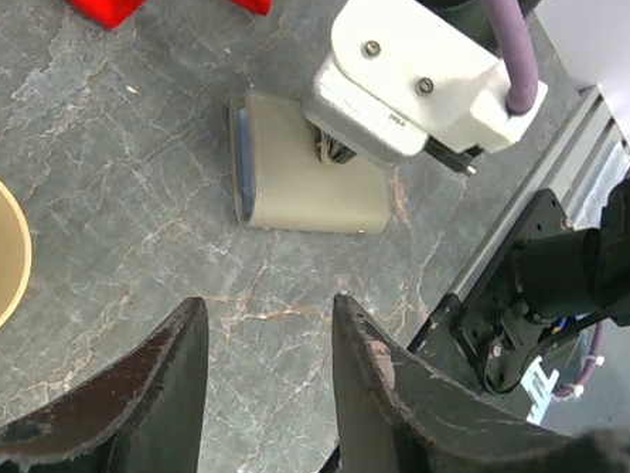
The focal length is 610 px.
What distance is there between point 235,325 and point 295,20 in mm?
206

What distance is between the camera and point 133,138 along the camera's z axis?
0.305 m

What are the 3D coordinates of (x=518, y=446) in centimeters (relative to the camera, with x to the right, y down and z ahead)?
(2.1, 2.2, 6.4)

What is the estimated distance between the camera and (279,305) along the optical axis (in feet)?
1.122

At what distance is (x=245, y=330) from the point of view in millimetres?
324

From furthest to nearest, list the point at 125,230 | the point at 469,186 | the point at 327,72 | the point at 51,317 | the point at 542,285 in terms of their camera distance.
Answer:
the point at 469,186 → the point at 542,285 → the point at 125,230 → the point at 51,317 → the point at 327,72

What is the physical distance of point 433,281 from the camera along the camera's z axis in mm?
434

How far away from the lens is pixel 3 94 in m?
0.266

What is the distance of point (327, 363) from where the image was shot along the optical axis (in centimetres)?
35.6

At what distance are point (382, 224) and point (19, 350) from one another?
0.733 ft

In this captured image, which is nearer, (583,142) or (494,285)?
(494,285)

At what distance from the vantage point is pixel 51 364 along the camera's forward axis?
0.256 m

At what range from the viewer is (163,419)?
3.31 inches

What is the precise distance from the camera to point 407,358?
0.105 metres

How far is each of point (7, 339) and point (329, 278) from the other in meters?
0.186

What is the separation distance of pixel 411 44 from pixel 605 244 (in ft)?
0.948

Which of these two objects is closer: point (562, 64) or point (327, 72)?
point (327, 72)

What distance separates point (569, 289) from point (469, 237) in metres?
0.079

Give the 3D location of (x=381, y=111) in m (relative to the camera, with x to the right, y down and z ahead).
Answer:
(0.020, -0.039, 0.191)

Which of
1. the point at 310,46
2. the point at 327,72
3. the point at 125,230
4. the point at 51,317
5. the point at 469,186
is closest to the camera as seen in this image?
the point at 327,72

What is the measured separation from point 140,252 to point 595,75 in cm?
57.8

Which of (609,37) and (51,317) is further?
(609,37)

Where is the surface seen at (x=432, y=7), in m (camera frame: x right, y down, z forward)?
(0.047, -0.092, 0.250)
